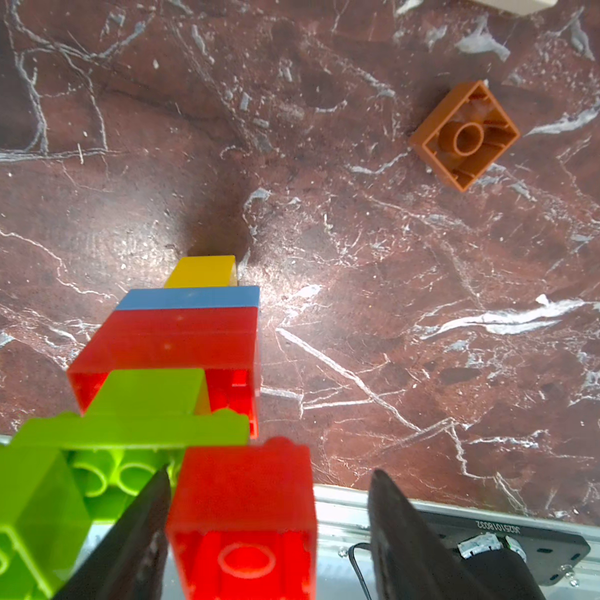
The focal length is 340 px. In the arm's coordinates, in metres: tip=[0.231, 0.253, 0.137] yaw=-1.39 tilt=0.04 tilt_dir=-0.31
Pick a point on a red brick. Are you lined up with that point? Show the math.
Red brick: pixel (242, 514)
Spot straight below the gripper: (270, 487)
Error right in the picture ≈ -0.007 m
Error up in the picture ≈ 0.014 m (as if seen from straight overhead; perspective puts the point's pixel below the landing spot)
Picture right, in the arm's axes = (cos(yaw), sin(yaw)) = (cos(-1.39), sin(-1.39)) = (0.180, -0.984)
Picture up, in the arm's axes = (-sin(yaw), cos(yaw)) = (0.984, 0.180)
Move = error right × picture right + error up × picture up = -0.007 × (0.180, -0.984) + 0.014 × (0.984, 0.180) = (0.013, 0.009) m
Goal = tip + move = (0.231, 0.253) + (0.013, 0.009) = (0.244, 0.262) m
Distance to move = √(0.013² + 0.009²) = 0.016 m
Lined up (within 0.02 m)? 0.016 < 0.02, so yes
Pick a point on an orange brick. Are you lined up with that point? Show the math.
Orange brick: pixel (466, 134)
Spot straight below the gripper: (270, 487)
Error right in the picture ≈ 0.093 m
Error up in the picture ≈ 0.085 m
Picture right, in the arm's axes = (cos(yaw), sin(yaw)) = (cos(-1.39), sin(-1.39)) = (0.180, -0.984)
Picture up, in the arm's axes = (-sin(yaw), cos(yaw)) = (0.984, 0.180)
Move = error right × picture right + error up × picture up = 0.093 × (0.180, -0.984) + 0.085 × (0.984, 0.180) = (0.100, -0.076) m
Goal = tip + move = (0.231, 0.253) + (0.100, -0.076) = (0.331, 0.177) m
Distance to move = √(0.100² + (-0.076)²) = 0.126 m
Lined up (within 0.02 m)? 0.126 ≥ 0.02, so no
